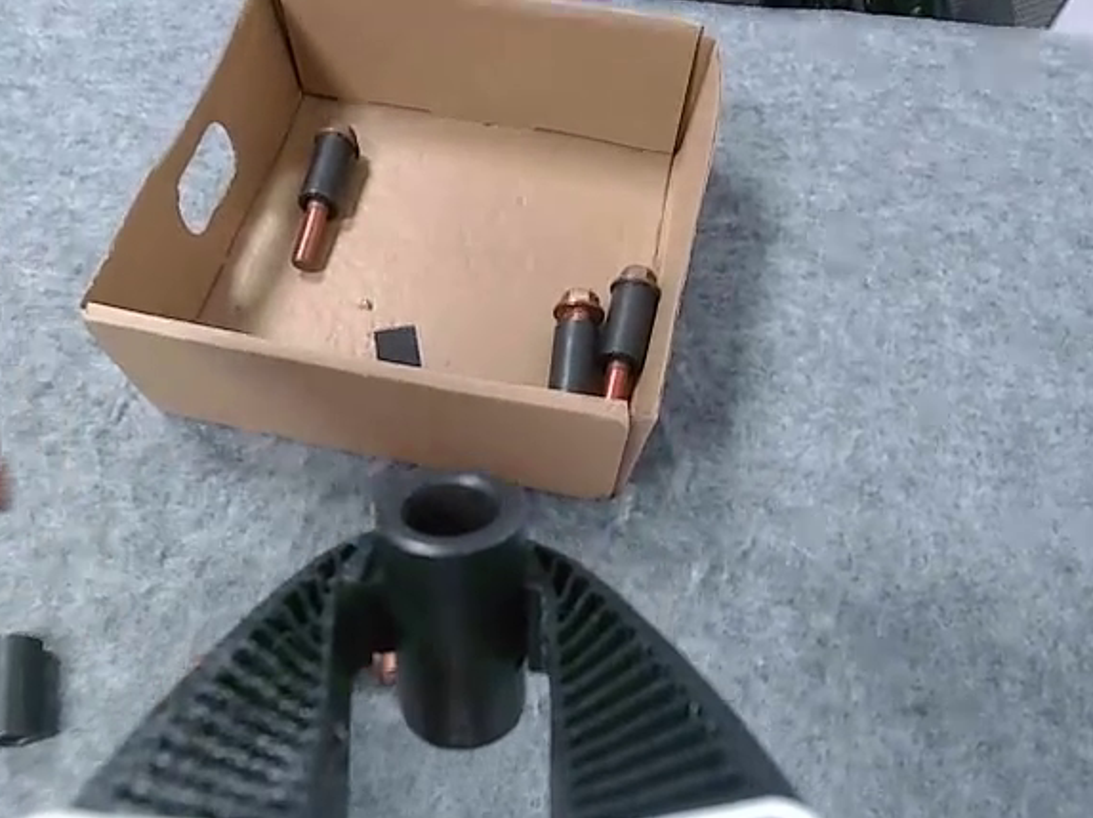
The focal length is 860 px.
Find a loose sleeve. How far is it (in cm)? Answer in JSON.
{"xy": [20, 689], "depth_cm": 28.4}
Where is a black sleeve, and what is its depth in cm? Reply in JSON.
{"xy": [453, 628], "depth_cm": 11.9}
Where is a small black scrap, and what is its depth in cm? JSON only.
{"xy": [397, 342], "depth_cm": 34.9}
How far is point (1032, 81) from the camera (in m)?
0.411
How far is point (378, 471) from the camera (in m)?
0.326
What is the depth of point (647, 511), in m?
0.314
